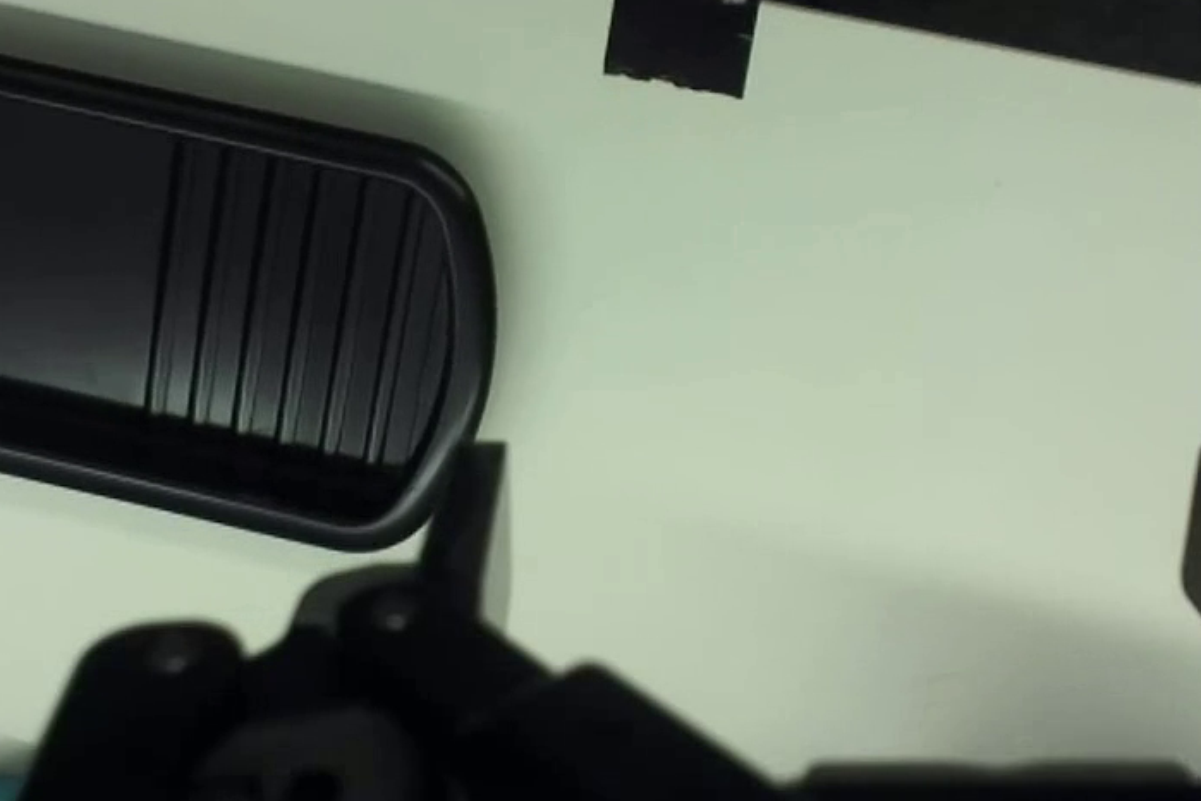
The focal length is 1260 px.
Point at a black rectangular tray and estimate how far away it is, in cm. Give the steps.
Pixel: (146, 281)
Opposite edges: (101, 492), (187, 98)
Size in pixels = sqrt((187 - 101)^2 + (492 - 98)^2) = 403 px
Physical size: about 14.8 cm
Distance = focal length * physical size / size in pixels = 1260 * 14.8 / 403 = 46.3 cm
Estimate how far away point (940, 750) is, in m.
0.486
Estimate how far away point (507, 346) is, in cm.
46.8
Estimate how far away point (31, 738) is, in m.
0.527
